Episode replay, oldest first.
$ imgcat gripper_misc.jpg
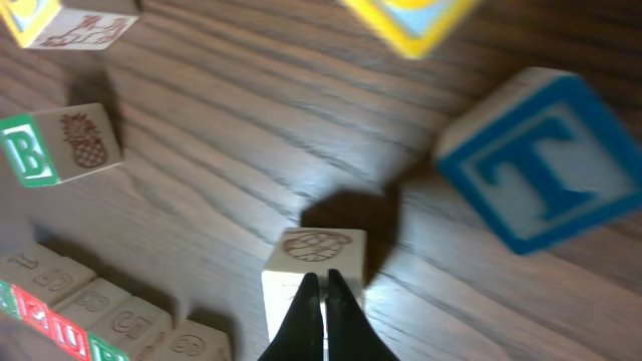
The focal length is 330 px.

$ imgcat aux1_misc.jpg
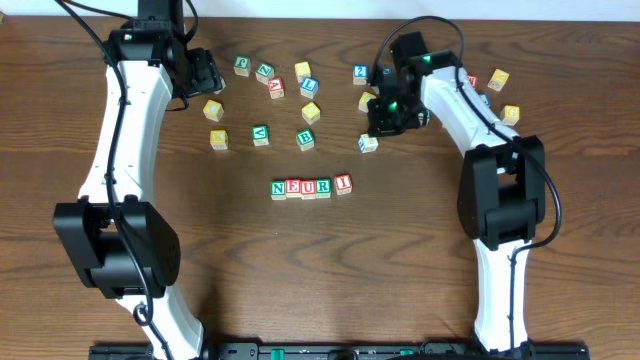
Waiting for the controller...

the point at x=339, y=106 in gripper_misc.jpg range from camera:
11.0cm.
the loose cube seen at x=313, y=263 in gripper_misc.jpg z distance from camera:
10.6cm.
